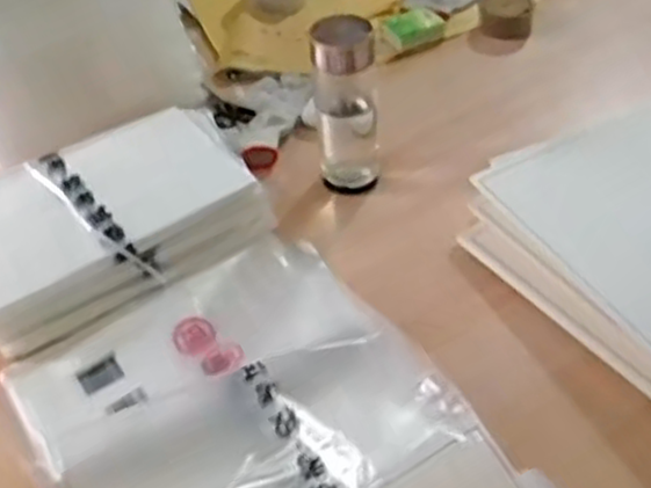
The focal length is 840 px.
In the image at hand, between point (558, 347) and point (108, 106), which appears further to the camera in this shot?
point (108, 106)

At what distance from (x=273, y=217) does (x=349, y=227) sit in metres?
0.086

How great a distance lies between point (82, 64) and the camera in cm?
94.2

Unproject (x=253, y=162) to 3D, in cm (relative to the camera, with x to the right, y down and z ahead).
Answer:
(-8.2, -9.3, 95.7)

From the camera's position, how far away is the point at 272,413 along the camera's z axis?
0.619 m

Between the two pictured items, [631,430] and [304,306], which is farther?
[304,306]

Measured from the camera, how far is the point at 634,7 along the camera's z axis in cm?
111.7

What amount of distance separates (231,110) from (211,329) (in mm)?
328

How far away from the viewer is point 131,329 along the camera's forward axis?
792mm

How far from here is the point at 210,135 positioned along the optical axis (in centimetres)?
91.7

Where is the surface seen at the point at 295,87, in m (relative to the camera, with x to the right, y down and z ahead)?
(-0.038, -0.195, 1.038)

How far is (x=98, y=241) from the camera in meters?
0.791

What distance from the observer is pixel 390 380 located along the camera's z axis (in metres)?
0.636

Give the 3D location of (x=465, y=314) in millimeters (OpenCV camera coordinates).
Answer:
(132, 66, 794)

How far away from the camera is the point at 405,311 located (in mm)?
820

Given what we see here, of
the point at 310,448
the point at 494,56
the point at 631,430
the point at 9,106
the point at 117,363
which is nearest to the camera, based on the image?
the point at 310,448

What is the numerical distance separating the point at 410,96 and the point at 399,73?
0.034 meters

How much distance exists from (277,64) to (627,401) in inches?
23.37

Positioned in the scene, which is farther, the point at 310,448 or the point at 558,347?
the point at 558,347

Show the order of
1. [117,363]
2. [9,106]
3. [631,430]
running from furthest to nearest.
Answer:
1. [9,106]
2. [117,363]
3. [631,430]

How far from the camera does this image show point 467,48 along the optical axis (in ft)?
3.631

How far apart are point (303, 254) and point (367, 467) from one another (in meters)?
0.314

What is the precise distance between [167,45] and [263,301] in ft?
1.163
